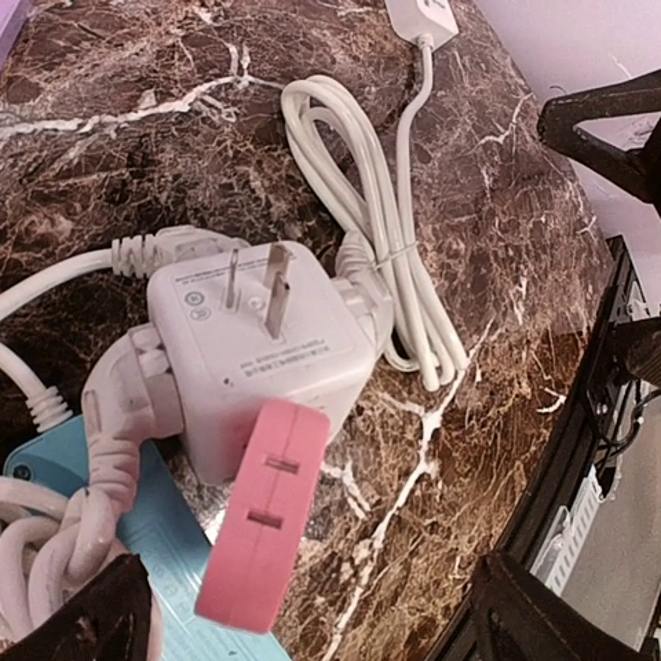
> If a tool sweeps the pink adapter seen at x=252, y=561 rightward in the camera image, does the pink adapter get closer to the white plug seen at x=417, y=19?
Yes.
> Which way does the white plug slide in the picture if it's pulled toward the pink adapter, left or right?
Left.
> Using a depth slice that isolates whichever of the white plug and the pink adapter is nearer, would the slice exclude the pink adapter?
No.
